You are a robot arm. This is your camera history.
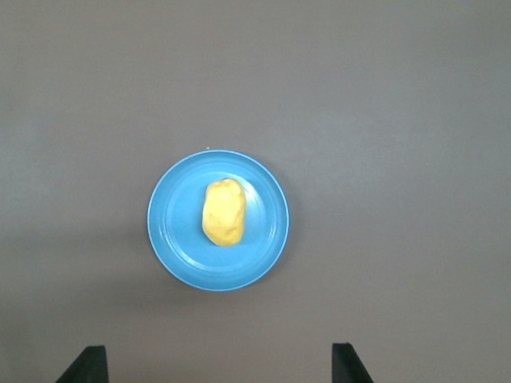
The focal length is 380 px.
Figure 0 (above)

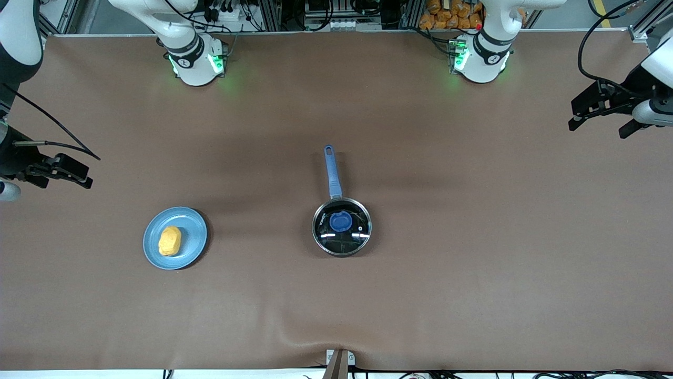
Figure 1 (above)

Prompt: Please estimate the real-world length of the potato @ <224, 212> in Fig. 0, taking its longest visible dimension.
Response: 9.0 cm.

